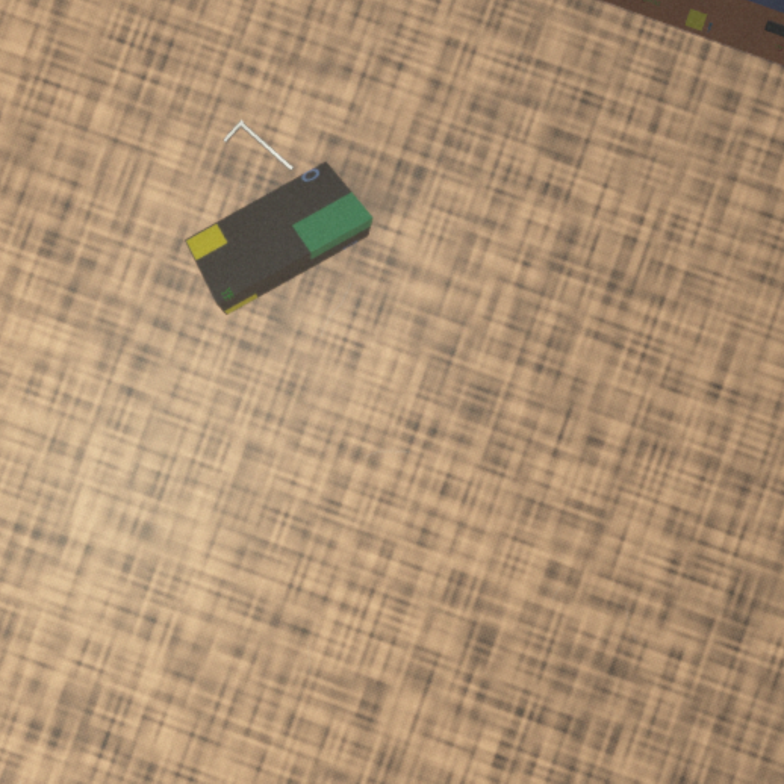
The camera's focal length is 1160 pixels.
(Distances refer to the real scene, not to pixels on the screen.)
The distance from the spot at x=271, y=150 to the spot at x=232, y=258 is 0.08 meters.
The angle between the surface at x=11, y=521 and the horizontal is 0 deg.
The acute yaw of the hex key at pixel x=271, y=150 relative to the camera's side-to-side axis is 42 deg.
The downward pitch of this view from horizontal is 86 deg.
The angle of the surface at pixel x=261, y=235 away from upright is 39 deg.
